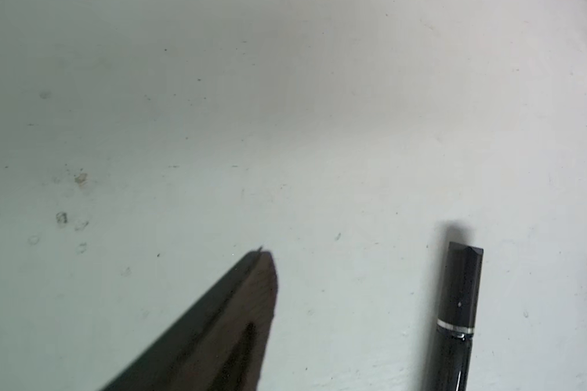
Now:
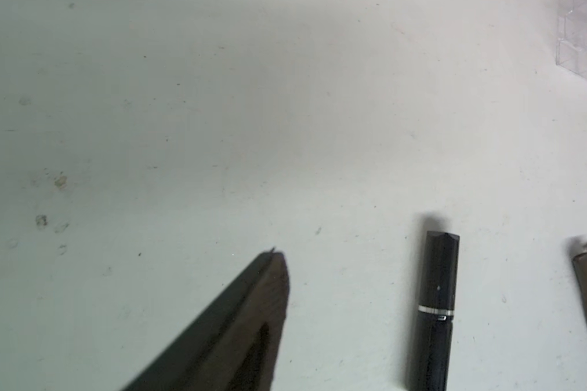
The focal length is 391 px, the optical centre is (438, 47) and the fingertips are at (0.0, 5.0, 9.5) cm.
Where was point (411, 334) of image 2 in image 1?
[429, 346]
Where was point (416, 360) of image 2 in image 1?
[433, 373]
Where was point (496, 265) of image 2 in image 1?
[519, 278]
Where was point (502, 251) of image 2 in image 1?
[526, 264]
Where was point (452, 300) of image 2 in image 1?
[472, 316]
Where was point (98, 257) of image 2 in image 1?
[117, 257]
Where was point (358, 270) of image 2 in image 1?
[377, 279]
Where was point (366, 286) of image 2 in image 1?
[385, 295]
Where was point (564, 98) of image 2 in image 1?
out of view
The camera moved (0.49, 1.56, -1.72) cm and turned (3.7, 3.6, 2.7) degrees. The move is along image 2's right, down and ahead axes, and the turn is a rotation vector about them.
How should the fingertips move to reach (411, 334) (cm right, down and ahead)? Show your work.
Match in image 1: (429, 346)
Lens distortion: small
With the camera's turn undone = (429, 346) rotated by (-3.7, -3.6, -2.7) degrees = (419, 390)
Shift in y = 390 - 334 = 56 px
Pixels from centre = 390 - 47 = 343 px
Depth = (focal length · move down - pixels from centre · move ahead) / shift = (391 · 1.56 - 343 · (-1.72)) / 56 = (609.96 - (-589.96)) / 56 = 1199.92 / 56 = 21.4 cm
Right of the camera ≈ -1.5 cm
Down from the camera ≈ 14.8 cm
Offset = (right, down, depth) - fingertips = (-1.5, 14.8, 21.4) - (0.0, 5.0, 9.5) = (-1.5, 9.8, 11.9) cm
If I closed now, would that point be between the fingertips? no
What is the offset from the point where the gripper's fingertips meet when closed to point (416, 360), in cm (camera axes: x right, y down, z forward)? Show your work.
Match in image 1: (433, 373)
Lens distortion: small
With the camera's turn undone = (433, 373) rotated by (-3.7, -3.6, -2.7) degrees = (424, 419)
Shift in y = 419 - 360 = 59 px
Pixels from centre = 419 - 47 = 372 px
Depth = (focal length · move down - pixels from centre · move ahead) / shift = (391 · 1.56 - 372 · (-1.72)) / 59 = (609.96 - (-639.84)) / 59 = 1249.8 / 59 = 21.2 cm
Right of the camera ≈ -1.1 cm
Down from the camera ≈ 16.0 cm
Offset = (right, down, depth) - fingertips = (-1.1, 16.0, 21.2) - (0.0, 5.0, 9.5) = (-1.1, 11.0, 11.7) cm
If I closed now, would that point be between the fingertips? no
